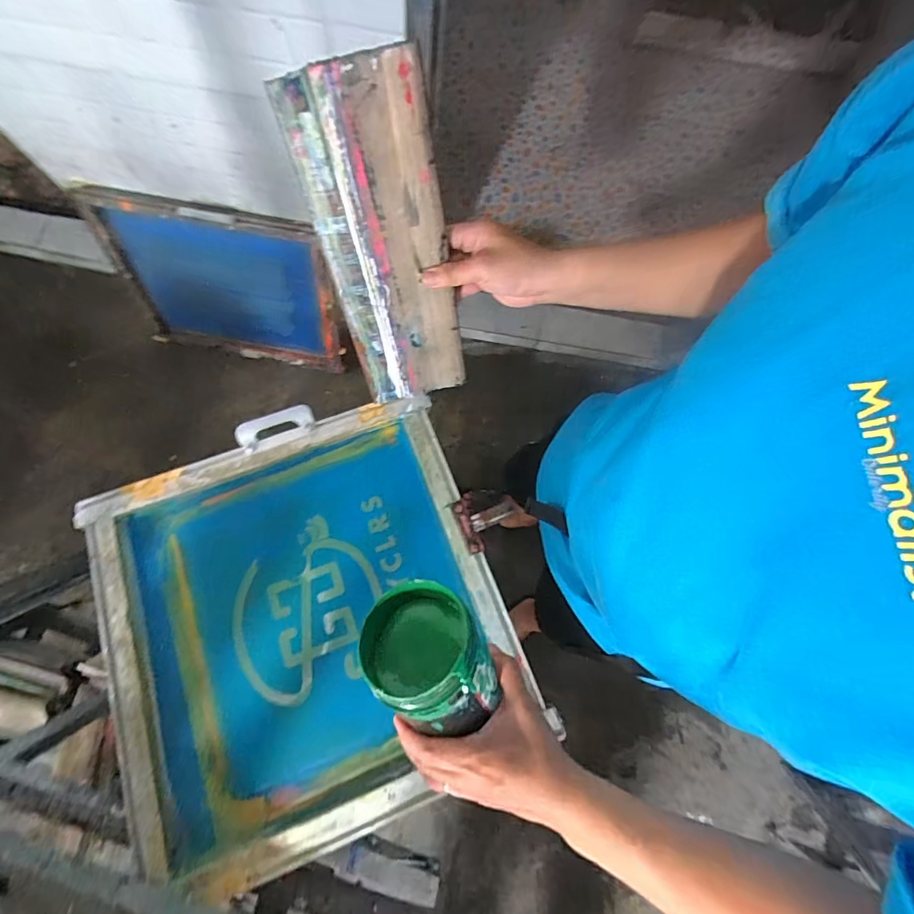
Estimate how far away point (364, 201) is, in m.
0.46
